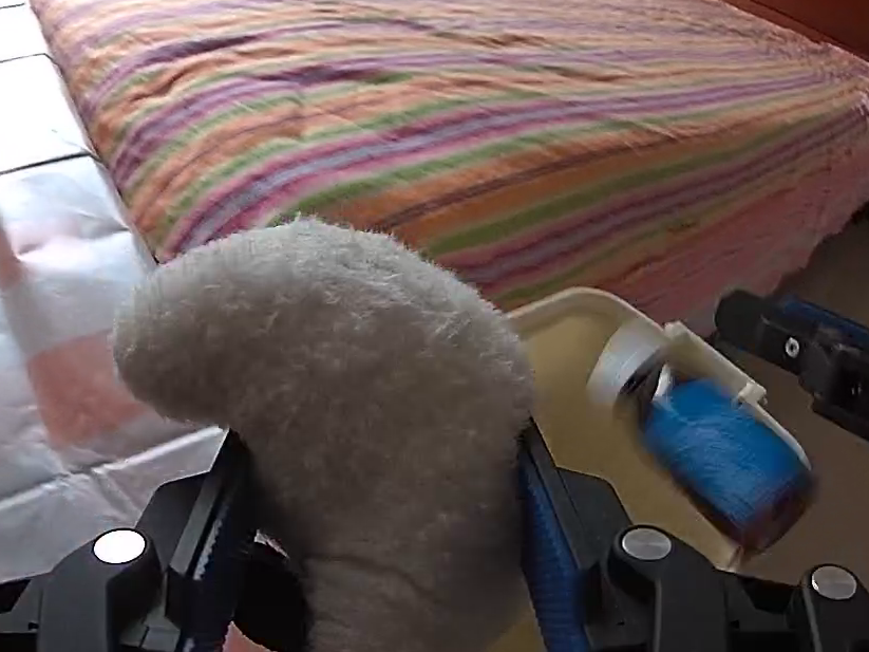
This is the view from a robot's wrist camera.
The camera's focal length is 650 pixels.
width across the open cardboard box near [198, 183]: Not visible.
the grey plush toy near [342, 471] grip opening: 5 centimeters.
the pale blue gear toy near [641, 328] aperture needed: Not visible.
